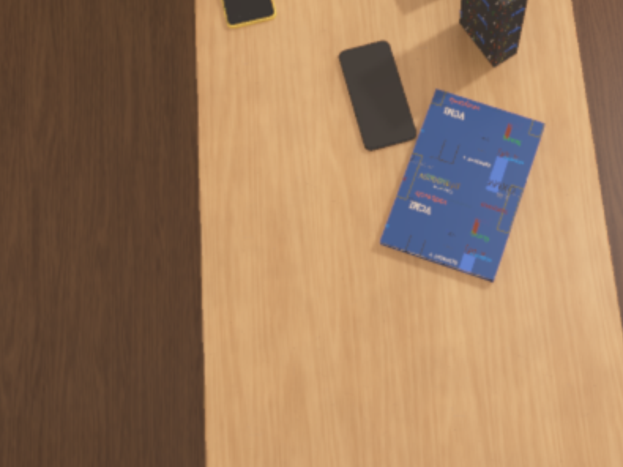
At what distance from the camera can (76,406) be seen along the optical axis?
2.056 metres

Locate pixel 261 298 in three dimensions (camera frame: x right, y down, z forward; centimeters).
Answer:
(-6.2, 8.1, 140.0)

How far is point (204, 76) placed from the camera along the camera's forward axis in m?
1.489

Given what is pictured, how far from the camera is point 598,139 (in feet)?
6.892

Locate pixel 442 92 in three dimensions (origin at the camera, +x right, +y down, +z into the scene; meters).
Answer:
(0.172, -0.186, 1.437)

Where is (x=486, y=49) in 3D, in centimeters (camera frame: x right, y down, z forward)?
(23.2, -24.3, 143.6)

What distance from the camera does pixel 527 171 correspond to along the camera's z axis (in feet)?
4.584

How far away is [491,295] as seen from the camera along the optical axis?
137.3 centimetres

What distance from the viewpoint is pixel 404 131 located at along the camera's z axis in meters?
1.433

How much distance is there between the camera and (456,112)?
1.427 metres

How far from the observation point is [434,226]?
1389mm

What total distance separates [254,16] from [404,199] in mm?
334

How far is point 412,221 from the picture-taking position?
139.3cm
